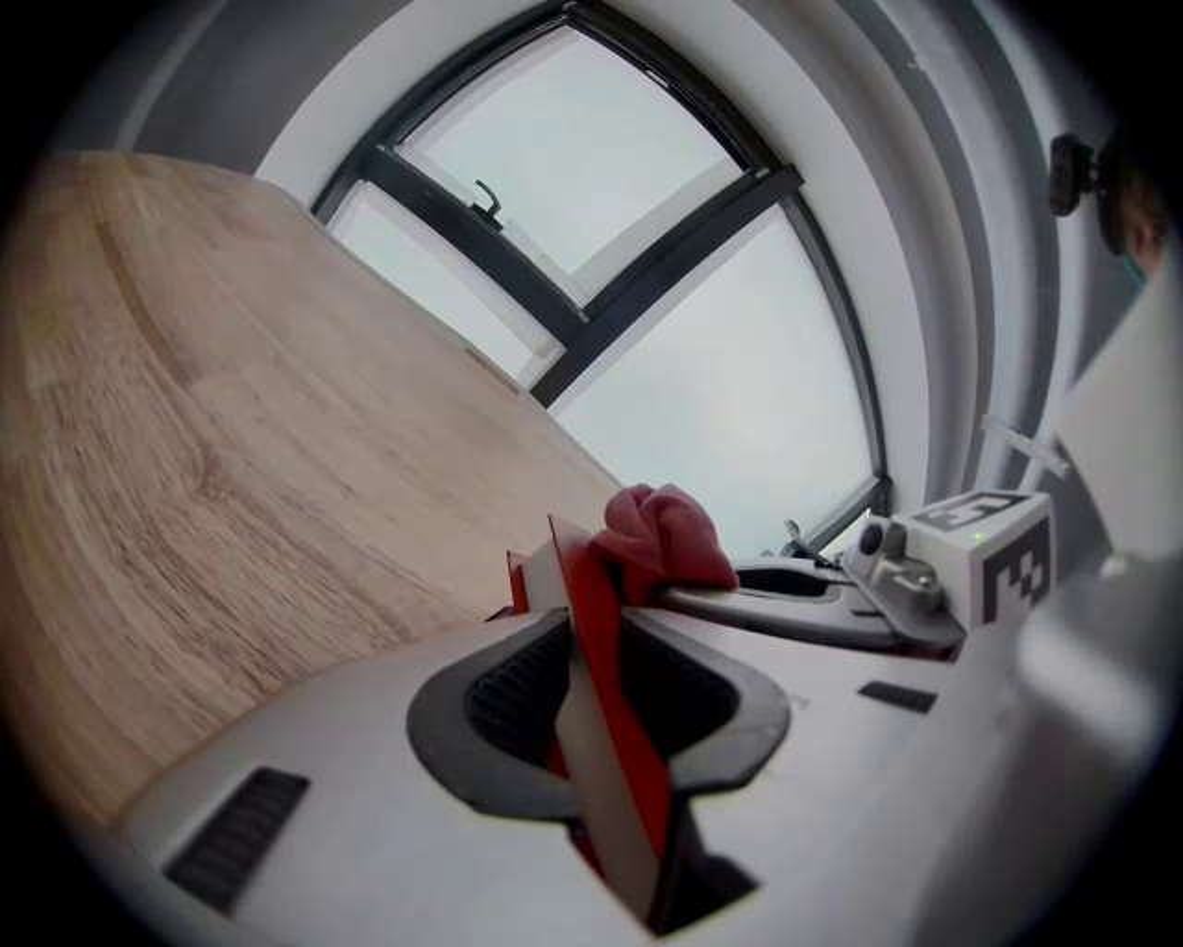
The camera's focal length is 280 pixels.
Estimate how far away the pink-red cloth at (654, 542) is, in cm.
13.5
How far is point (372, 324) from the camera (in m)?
0.237
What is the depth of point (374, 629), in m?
0.089
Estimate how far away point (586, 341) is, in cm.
71.9
